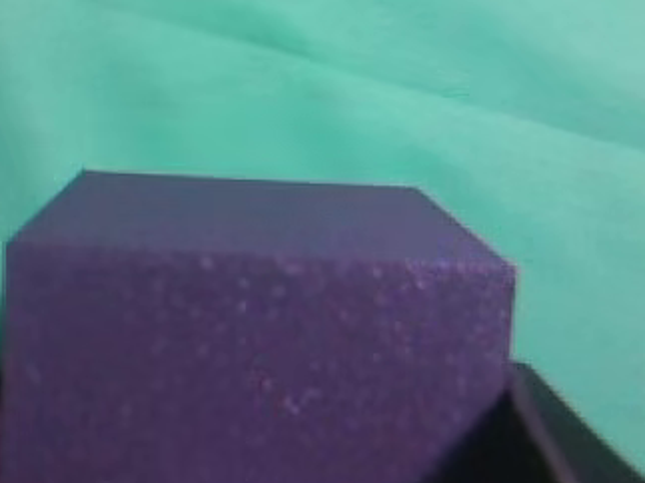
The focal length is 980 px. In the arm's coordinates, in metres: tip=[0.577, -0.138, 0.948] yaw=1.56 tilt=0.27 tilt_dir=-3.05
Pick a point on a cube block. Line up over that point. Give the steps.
Cube block: at (246, 396)
Going straight down, the gripper lands at: (240, 363)
Error right in the picture ≈ 0.001 m
Error up in the picture ≈ 0.002 m
Picture right, in the arm's axes = (cos(yaw), sin(yaw)) = (cos(1.56), sin(1.56)) = (0.011, 1.000)
Picture up, in the arm's axes = (-sin(yaw), cos(yaw)) = (-1.000, 0.011)
Move = error right · picture right + error up · picture up = 0.001 · (0.011, 1.000) + 0.002 · (-1.000, 0.011) = (-0.002, 0.001) m
Target = tip + move = (0.577, -0.138) + (-0.002, 0.001) = (0.575, -0.137) m
Length of the move = √((-0.002)² + 0.001²) = 0.002 m
Lined up before the move (within 0.02 m)? 0.002 < 0.02, so yes
